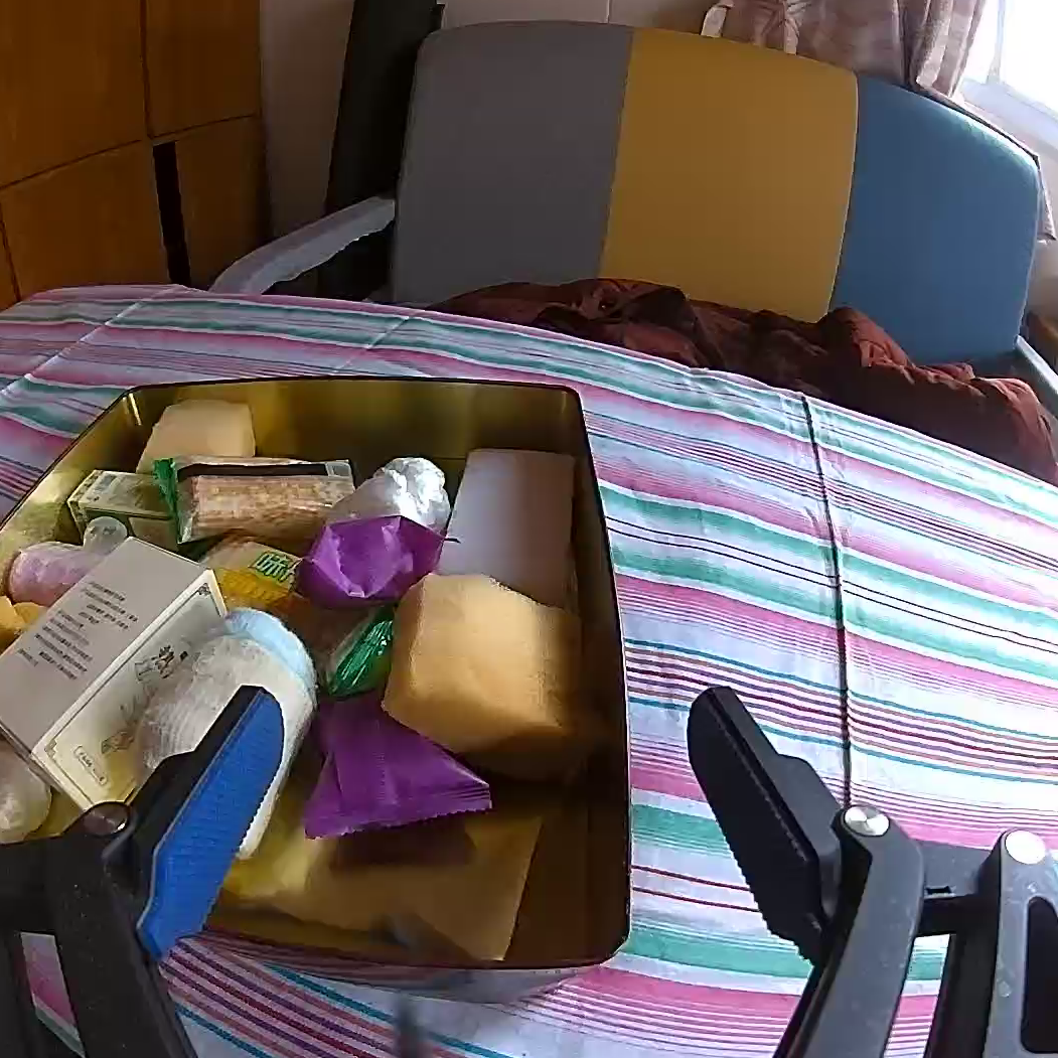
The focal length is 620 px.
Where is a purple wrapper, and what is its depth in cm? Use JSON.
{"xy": [365, 561], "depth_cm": 21.9}
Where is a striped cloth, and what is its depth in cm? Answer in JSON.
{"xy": [987, 655], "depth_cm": 25.7}
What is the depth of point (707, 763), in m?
0.10
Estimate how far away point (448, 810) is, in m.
0.17
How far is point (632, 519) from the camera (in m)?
0.33
